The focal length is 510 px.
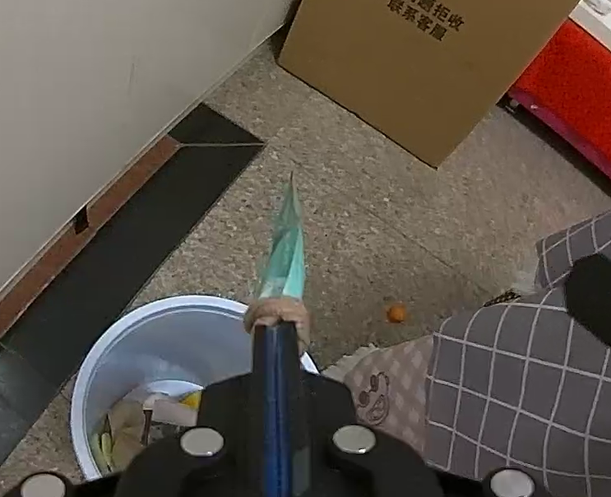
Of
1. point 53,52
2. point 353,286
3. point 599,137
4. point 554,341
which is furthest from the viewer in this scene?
point 599,137

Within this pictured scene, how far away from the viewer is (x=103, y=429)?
1.856 feet

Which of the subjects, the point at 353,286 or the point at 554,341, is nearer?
the point at 554,341

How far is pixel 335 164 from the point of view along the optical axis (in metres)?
0.99

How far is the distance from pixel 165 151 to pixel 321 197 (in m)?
0.30

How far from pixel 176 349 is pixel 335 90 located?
27.58 inches

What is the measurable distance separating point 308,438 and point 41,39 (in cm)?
42.3

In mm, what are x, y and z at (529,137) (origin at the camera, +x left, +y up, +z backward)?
(-626, 297, -1290)

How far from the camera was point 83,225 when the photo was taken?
731 mm

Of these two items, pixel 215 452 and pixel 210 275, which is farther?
pixel 210 275

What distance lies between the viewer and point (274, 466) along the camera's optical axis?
7.9 cm

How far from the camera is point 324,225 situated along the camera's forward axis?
917 mm

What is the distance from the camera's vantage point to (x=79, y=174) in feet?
2.01

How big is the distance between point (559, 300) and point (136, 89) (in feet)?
1.79

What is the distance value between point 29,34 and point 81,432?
34.6cm

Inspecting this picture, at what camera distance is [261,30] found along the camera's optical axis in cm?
91.3

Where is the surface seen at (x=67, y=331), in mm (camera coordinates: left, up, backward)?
(343, -126, -677)

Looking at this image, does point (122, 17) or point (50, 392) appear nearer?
point (122, 17)

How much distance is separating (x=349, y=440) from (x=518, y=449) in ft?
1.00

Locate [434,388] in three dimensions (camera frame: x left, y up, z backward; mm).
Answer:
(-112, -121, -417)

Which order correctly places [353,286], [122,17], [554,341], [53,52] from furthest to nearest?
[353,286] > [122,17] > [53,52] > [554,341]

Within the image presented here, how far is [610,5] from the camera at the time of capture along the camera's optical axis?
104.0 cm

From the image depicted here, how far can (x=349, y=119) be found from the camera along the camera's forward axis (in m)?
1.07
